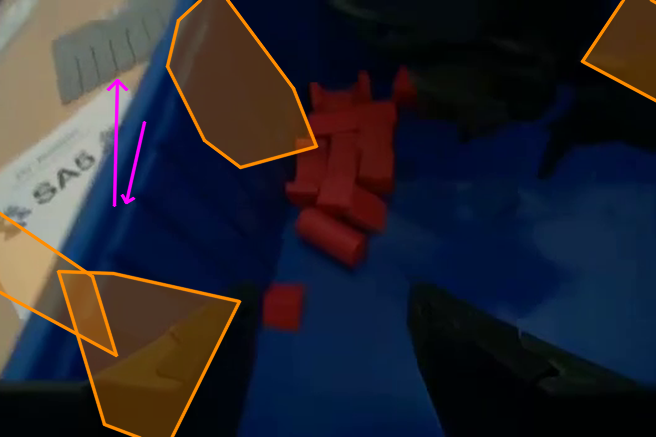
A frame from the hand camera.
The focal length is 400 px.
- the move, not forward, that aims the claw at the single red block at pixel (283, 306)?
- 2.6 centimetres left and 12.6 centimetres down
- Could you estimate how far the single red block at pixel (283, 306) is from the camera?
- approximately 34.5 centimetres
